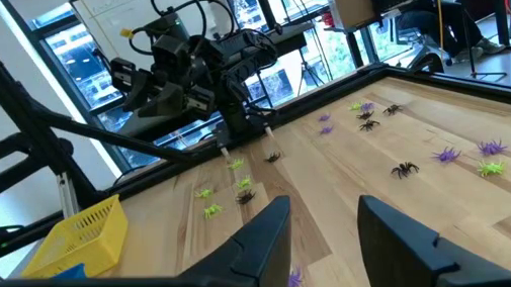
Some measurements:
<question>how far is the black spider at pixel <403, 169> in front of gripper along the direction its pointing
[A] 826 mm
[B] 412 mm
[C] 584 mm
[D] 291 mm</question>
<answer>[D]</answer>
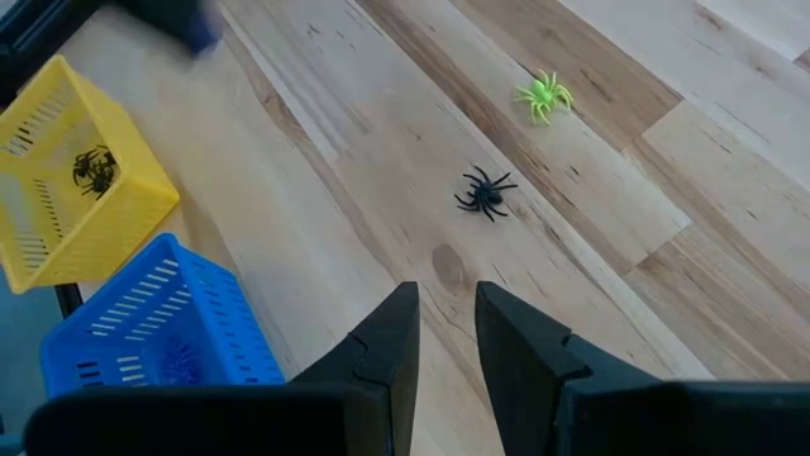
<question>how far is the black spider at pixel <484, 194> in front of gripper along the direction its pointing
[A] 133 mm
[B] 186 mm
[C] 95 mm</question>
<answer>[A]</answer>
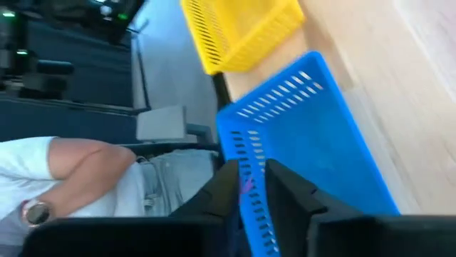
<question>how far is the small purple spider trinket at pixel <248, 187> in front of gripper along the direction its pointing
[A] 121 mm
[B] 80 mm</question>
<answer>[B]</answer>
